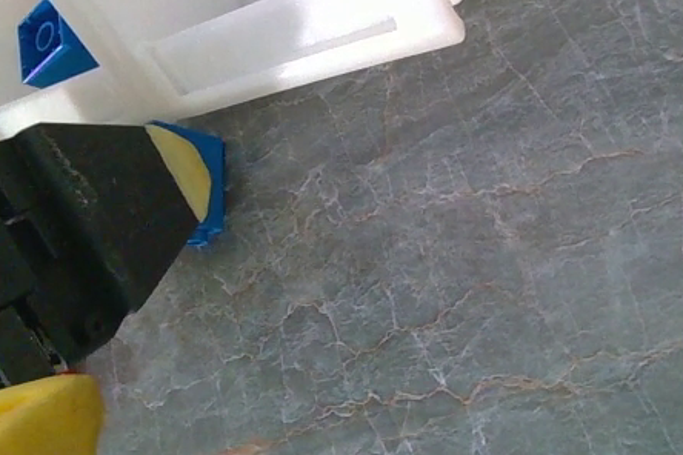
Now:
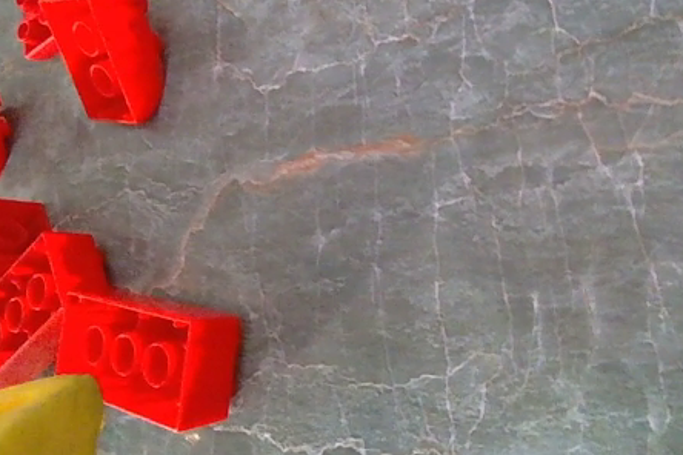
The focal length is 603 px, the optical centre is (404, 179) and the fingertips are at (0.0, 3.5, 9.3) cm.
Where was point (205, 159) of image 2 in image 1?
out of view
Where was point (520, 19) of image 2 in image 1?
[314, 336]
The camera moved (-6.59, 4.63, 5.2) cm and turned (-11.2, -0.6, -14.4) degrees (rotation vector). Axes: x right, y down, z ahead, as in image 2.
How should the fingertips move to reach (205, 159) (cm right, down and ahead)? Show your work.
In image 1: out of view, so can't triangulate
Estimated depth ~ 21.1 cm
Right of the camera = (x - centre x) * depth / focal length = (205 - 404) * 21.1 / 603 = -7.0 cm
Down from the camera = (y - centre y) * depth / focal length = (159 - 179) * 21.1 / 603 = -0.7 cm
Offset = (right, down, depth) - fingertips = (-7.0, -0.7, 21.1) - (0.0, 3.5, 9.3) = (-7.0, -4.2, 11.8) cm
Between the fingers? no
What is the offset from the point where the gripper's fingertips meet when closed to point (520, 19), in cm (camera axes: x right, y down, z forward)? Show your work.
In image 1: (314, 336)
Lens distortion: small
Without the rotation = (314, 336) rotated by (11.2, 0.6, 14.4) degrees = (302, 190)
Parallax in x = 302 - 520 = -218 px
Pixels from centre = 302 - 404 = -102 px
Depth = (focal length * move right - pixels from centre * move ahead) / parallax = (603 * (-6.59) - (-102) * 5.2) / (-218) = (-3973.77 - (-530.4)) / (-218) = -3443.37 / (-218) = 15.8 cm
Right of the camera = (x - centre x) * depth / focal length = (520 - 404) * 15.8 / 603 = 3.0 cm
Down from the camera = (y - centre y) * depth / focal length = (19 - 179) * 15.8 / 603 = -4.2 cm
Offset = (right, down, depth) - fingertips = (3.0, -4.2, 15.8) - (0.0, 3.5, 9.3) = (3.0, -7.7, 6.5) cm
Between the fingers? no
